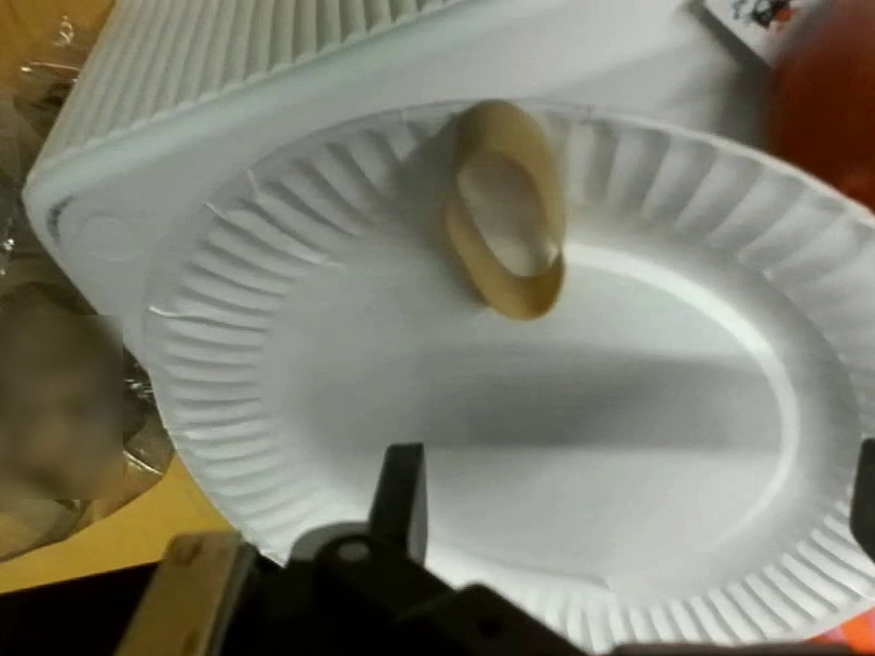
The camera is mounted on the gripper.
A gripper closing on the tan strip at x=500, y=136 needs an opening of about 2.7 centimeters.
When the tan strip at x=500, y=136 and the white plate are compared by camera distance, the farther is the white plate.
